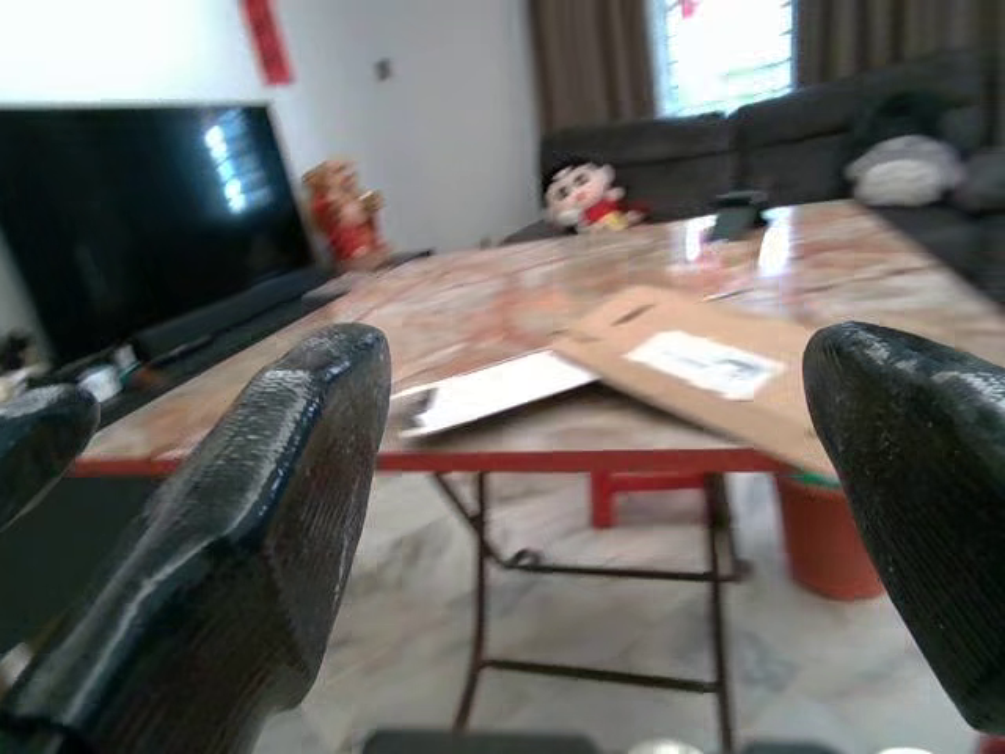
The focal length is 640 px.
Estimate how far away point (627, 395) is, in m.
0.49
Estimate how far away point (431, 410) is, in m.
0.49
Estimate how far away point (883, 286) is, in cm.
62.3
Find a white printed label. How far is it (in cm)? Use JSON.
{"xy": [716, 368], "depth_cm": 46.0}
